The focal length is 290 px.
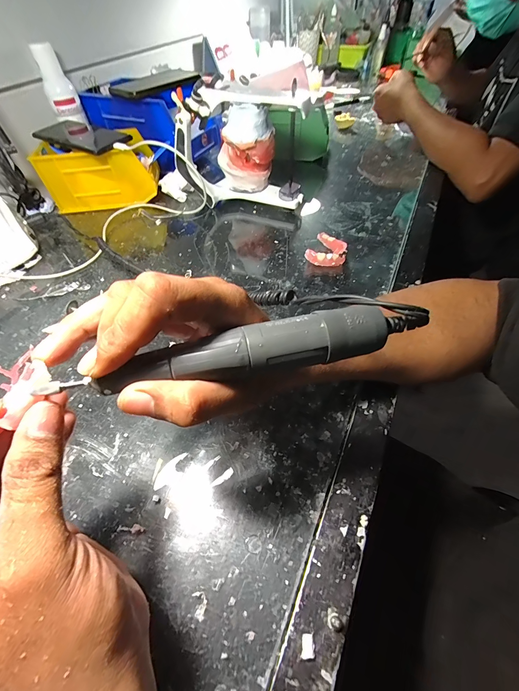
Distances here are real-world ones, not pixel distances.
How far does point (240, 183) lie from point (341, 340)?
0.414m

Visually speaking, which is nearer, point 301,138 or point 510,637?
point 510,637

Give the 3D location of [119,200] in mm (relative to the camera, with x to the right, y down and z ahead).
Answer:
(-237, -247, 497)

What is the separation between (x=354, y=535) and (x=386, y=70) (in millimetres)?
1354

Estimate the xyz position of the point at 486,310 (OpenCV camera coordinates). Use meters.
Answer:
(0.193, -0.030, 0.249)

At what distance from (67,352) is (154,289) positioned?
0.066 m

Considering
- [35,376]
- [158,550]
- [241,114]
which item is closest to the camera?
[35,376]

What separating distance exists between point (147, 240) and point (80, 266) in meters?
0.102

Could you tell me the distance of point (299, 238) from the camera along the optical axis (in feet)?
1.424

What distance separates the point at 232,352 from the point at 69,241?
0.447 meters

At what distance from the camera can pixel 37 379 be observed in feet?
0.449

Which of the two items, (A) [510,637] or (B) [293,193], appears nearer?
(A) [510,637]

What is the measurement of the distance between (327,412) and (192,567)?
15.6 cm

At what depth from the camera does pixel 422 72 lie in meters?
0.718

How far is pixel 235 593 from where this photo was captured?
18.9 centimetres

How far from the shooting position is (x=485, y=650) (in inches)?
9.43

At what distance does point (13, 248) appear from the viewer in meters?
0.394

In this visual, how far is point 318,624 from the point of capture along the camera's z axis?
0.180 m

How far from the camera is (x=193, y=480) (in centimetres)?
23.4

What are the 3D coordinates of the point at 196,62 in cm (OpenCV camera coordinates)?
(-16.5, -74.1, 76.6)

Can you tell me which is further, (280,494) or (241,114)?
(241,114)

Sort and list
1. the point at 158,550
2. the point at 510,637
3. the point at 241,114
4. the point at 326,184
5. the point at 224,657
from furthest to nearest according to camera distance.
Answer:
the point at 326,184, the point at 241,114, the point at 510,637, the point at 158,550, the point at 224,657

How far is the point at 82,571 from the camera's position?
11.8 cm
